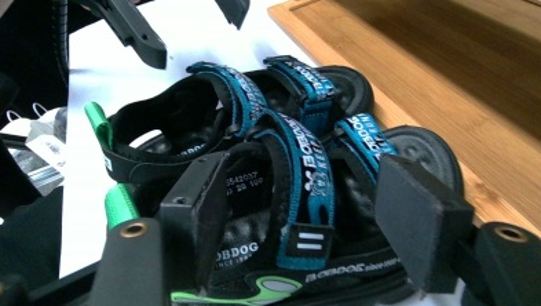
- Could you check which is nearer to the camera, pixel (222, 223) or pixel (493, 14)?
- Pixel (222, 223), it seems.
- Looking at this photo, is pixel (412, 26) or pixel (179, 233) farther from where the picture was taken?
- Pixel (412, 26) sits farther back.
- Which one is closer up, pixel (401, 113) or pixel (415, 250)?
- Pixel (415, 250) is closer.
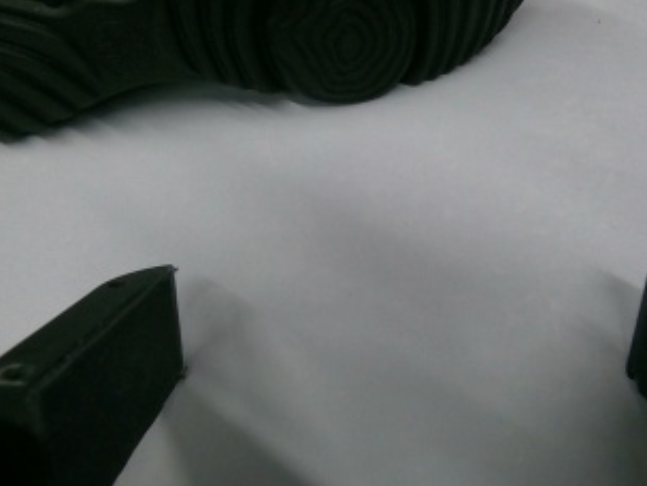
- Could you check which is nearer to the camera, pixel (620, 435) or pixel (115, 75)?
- Pixel (620, 435), it seems.
